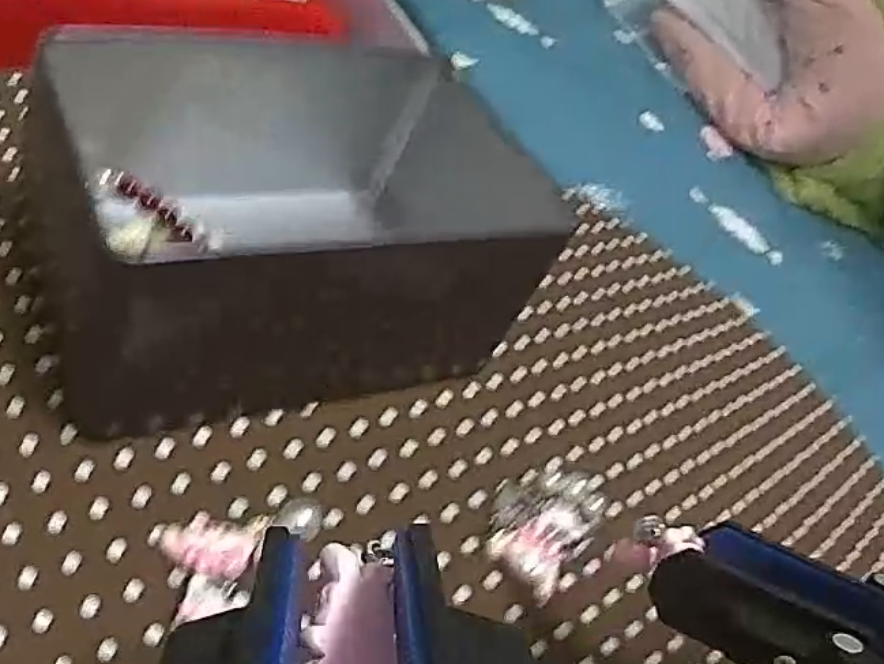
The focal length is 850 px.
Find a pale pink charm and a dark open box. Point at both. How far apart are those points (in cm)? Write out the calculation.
Pale pink charm: at (352, 629), depth: about 12.6 cm
Dark open box: at (297, 261), depth: about 19.7 cm
Gap in the image plane: about 6.4 cm
Depth gap = 19.7 - 12.6 = 7.1 cm
Distance = sqrt(gap in the image plane^2 + depth gap^2) = sqrt(6.4^2 + 7.1^2) = 9.6 cm
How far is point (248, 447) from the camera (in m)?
0.24
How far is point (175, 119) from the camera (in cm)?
26.4
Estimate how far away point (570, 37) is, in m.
1.42
